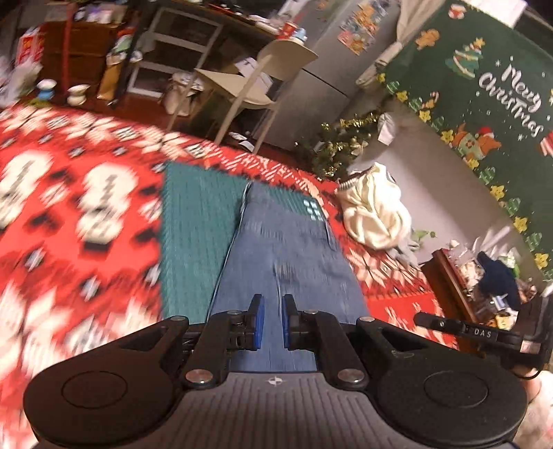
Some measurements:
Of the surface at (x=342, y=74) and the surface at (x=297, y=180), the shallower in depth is the surface at (x=297, y=180).
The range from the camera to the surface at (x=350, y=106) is 1.59 m.
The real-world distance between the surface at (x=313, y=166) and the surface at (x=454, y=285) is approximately 1.17 m.
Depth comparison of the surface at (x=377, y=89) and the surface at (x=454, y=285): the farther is the surface at (x=377, y=89).
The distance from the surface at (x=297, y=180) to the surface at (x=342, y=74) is 1.35 m.
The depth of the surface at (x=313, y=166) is 1.65 m.
